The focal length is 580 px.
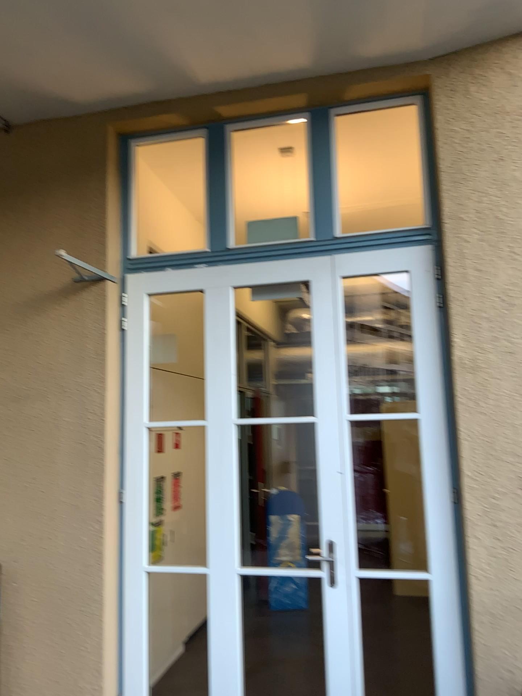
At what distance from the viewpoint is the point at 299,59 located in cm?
298

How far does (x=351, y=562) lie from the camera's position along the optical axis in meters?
2.92

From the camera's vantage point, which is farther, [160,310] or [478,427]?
[160,310]

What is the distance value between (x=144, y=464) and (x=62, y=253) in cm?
134

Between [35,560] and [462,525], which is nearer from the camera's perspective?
[462,525]

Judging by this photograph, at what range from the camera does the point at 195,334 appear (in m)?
4.05

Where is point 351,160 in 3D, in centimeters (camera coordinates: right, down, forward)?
(64, -127, 407)

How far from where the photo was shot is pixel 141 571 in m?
3.15

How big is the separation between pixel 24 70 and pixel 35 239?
94 cm

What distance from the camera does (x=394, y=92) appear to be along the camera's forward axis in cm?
310

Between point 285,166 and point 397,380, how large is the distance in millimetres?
1989

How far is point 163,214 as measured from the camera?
427 cm

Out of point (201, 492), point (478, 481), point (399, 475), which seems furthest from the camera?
point (201, 492)

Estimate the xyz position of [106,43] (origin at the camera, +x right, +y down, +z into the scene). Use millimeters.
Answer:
(-735, -1418, 2764)

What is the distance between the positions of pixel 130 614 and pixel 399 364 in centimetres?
198

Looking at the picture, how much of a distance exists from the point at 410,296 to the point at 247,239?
1.00 metres

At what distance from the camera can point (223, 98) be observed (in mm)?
3283

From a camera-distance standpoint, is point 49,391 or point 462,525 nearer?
point 462,525

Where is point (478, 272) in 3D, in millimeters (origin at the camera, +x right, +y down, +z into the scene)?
(1076, -337, 2848)

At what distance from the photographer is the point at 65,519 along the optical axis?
3.20 meters

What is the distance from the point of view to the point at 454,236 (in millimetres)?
2928

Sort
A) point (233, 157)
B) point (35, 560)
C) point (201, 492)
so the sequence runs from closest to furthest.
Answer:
point (35, 560), point (233, 157), point (201, 492)

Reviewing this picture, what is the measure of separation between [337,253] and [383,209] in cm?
179
